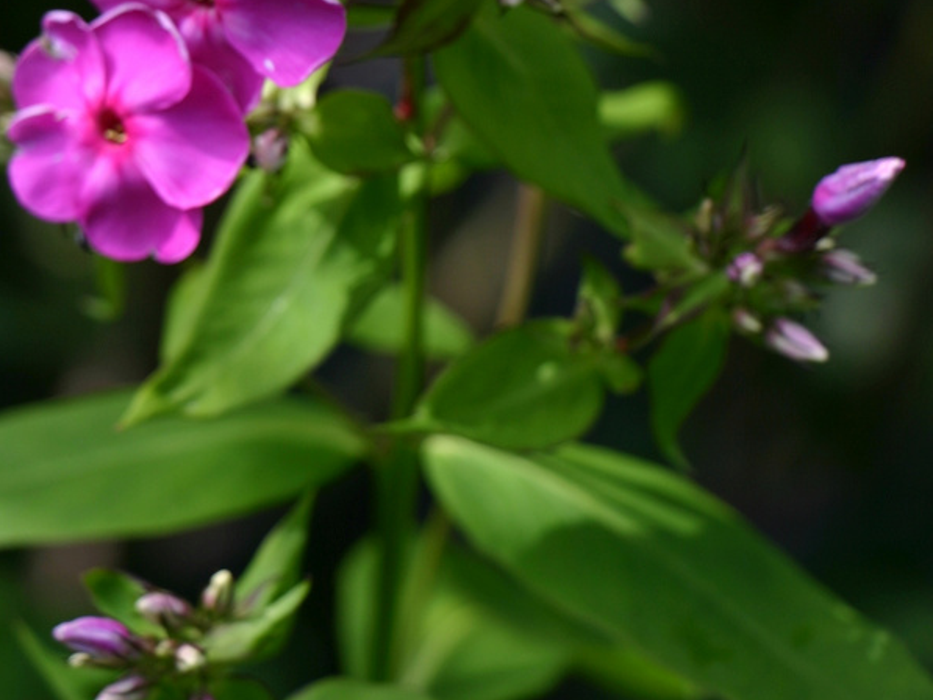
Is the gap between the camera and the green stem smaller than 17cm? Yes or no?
no

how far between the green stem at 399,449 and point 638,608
3.1cm

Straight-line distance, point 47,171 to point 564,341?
5.1cm

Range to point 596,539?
22.7cm

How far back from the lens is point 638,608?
22.0cm

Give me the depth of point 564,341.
21.8cm

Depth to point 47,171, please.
19.7cm

